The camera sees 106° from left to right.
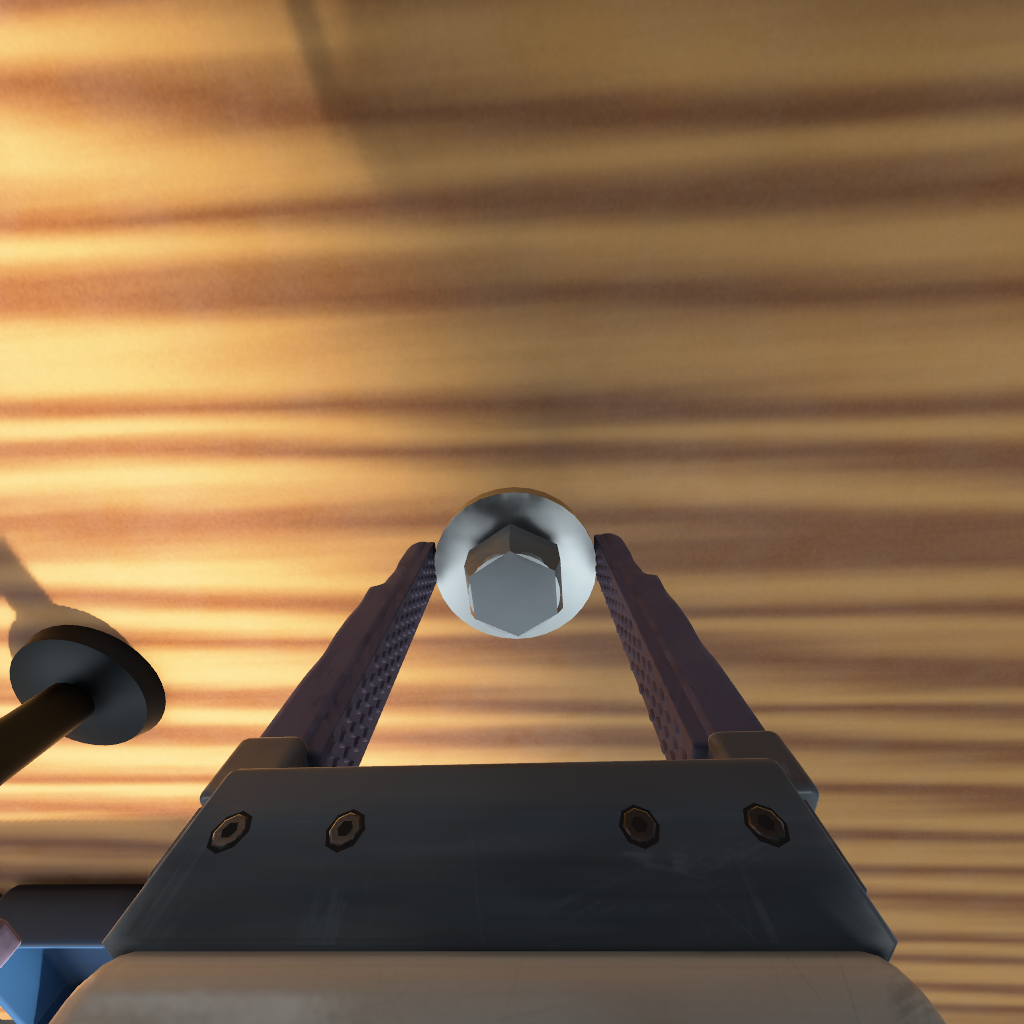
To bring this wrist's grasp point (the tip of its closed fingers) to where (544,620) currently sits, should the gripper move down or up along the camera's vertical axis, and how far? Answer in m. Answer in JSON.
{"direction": "down", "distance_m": 0.022}

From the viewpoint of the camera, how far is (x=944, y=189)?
20.5cm

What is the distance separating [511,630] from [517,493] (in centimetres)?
5.3

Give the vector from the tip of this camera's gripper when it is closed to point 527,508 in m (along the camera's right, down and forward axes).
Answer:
(0.005, -0.020, -0.015)

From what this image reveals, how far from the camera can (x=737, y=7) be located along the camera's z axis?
0.605 feet

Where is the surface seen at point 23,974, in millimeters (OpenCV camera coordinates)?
(-537, 509, 422)

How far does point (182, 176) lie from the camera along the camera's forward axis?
0.695 feet

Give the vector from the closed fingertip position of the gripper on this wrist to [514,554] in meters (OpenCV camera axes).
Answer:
(0.000, -0.004, -0.031)

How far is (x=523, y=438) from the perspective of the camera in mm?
252

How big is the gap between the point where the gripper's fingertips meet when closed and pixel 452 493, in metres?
0.11

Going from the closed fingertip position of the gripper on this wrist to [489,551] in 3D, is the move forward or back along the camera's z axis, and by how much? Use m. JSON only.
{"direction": "back", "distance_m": 0.025}

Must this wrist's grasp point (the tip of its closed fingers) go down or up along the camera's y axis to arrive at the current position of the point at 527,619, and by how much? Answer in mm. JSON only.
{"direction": "down", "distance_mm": 22}

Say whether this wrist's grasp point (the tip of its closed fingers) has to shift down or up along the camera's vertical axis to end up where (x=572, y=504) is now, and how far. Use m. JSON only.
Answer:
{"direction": "up", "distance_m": 0.024}

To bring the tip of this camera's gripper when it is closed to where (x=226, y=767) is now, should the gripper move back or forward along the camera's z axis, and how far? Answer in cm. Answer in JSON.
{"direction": "back", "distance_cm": 10.1}

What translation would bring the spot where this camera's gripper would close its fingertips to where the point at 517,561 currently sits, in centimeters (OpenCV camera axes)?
(0.1, -0.1, -3.0)

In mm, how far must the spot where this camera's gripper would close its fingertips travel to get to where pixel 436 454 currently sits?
119

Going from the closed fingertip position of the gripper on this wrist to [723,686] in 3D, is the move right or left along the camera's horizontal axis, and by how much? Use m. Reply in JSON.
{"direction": "right", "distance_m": 0.043}

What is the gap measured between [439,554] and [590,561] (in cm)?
6.3

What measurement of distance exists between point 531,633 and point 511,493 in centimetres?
6.5

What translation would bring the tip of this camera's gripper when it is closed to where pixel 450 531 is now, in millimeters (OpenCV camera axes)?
(-26, -11, -11)
